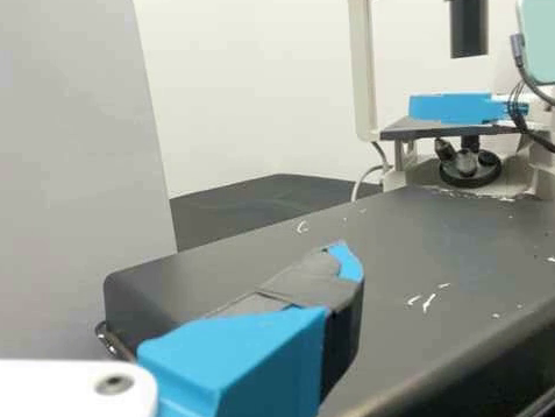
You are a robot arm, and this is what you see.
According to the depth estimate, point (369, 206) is 0.48 m from the camera.
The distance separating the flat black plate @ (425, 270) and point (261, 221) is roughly 0.72 m.
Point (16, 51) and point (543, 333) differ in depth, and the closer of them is point (543, 333).
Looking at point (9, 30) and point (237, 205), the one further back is point (237, 205).
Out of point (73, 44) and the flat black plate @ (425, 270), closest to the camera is the flat black plate @ (425, 270).
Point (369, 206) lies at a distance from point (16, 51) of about 0.31 m.
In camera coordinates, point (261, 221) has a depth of 1.03 m.
